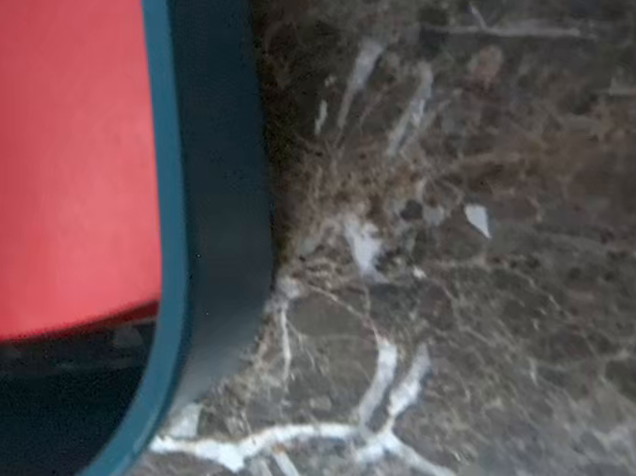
Is point <269, 306> nearer to the camera than the teal storage box @ <169, 15>, or the other way round?
teal storage box @ <169, 15>
In three-dimensional space, how far apart are point <269, 306> and the teal storage box @ <169, 15> (centimeters)? Leave out the unit.
8.9
What's the range from the camera to point <294, 171> (centimeters)? Leave out the unit.
17.8
Please report the distance between the lens and point <444, 436>. Use centimeters. Leave out the unit.
16.5
From this vantage point, how far off is point <438, 402> (centimeters)? Leave out the unit.
16.5
What's the depth of point <375, 48> in this frame (centimeters)? Leave out the unit.
16.8
the depth at point <11, 15> (centimeters)? Leave out the unit.
14.8
What is the distance between the camera and point <446, 306> (centimeters)? Leave out the unit.
16.4
